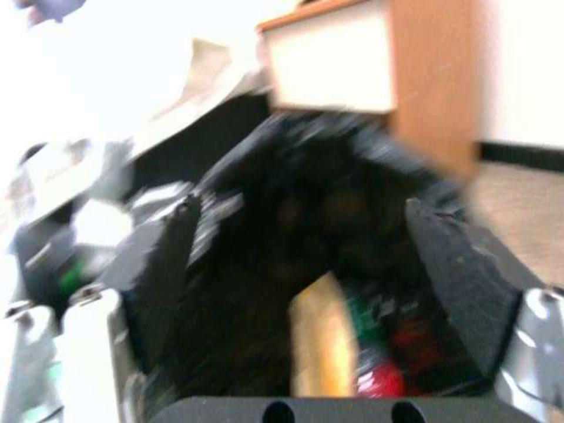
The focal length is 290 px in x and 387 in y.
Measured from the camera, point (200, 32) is 25.1in away.
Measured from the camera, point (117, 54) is 23.9in away.
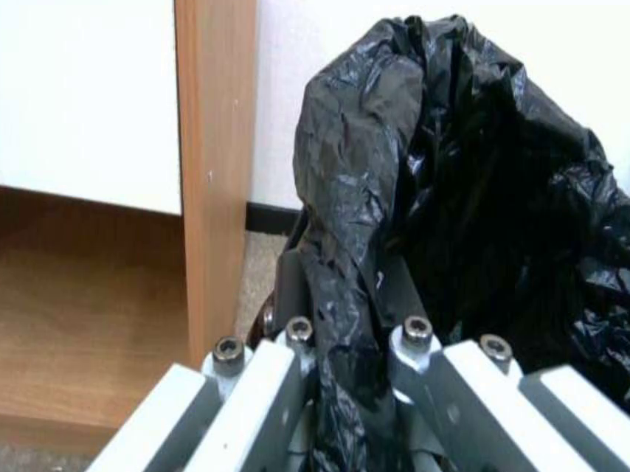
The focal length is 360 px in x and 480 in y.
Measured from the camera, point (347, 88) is 5.5in away.
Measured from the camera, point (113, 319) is 17.4in away.
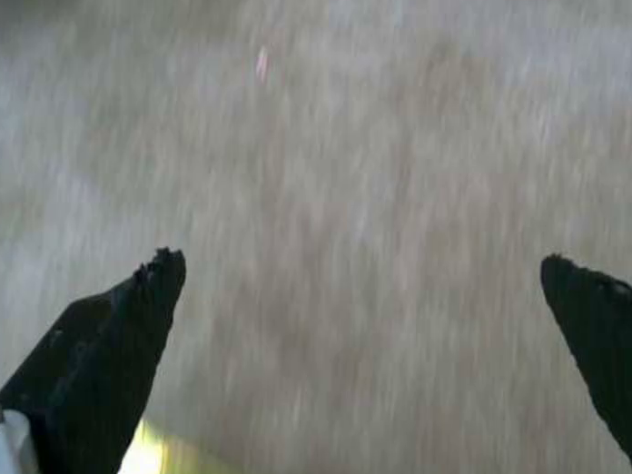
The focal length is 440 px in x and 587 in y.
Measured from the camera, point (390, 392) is 8.3in away.
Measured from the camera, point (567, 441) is 7.4in away.
